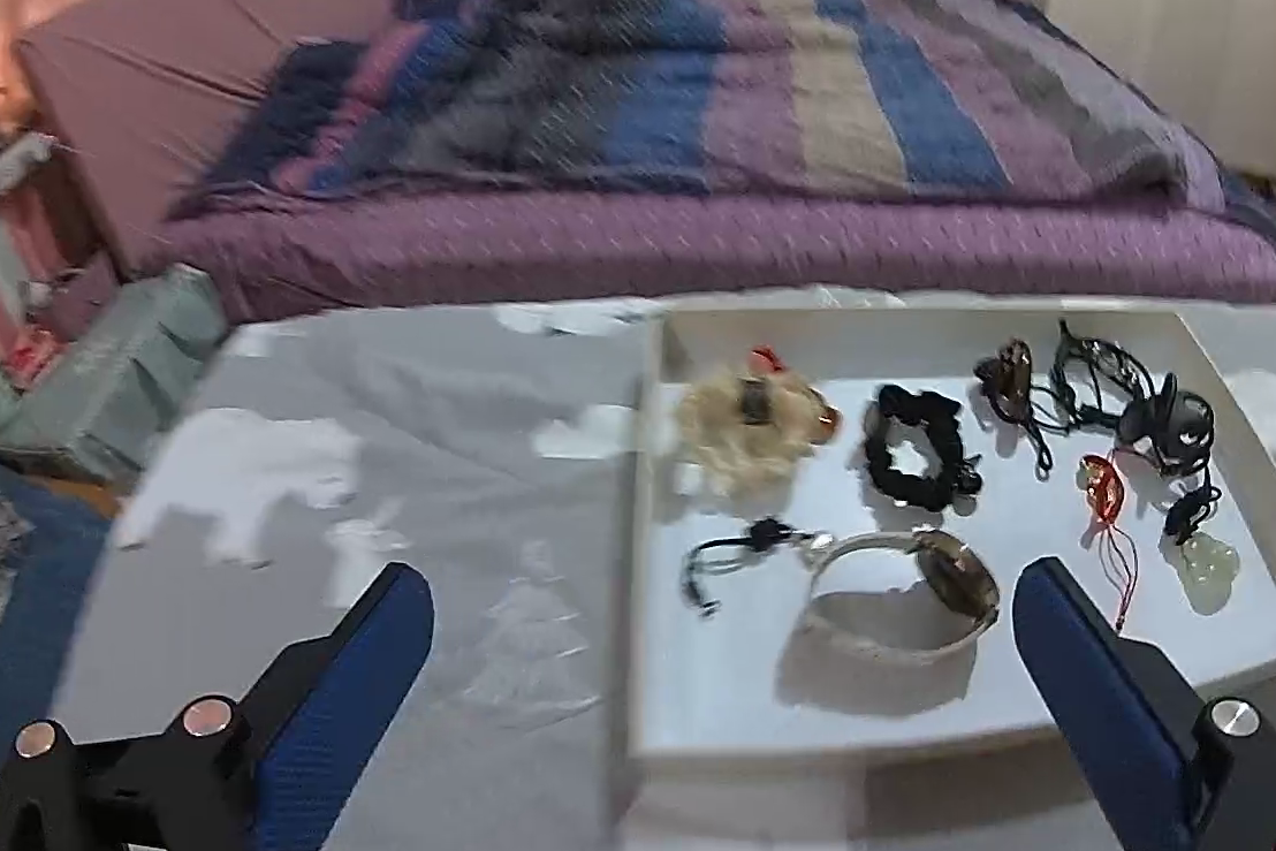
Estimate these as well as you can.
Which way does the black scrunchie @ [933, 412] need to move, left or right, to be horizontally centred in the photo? left
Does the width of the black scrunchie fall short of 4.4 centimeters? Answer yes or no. no
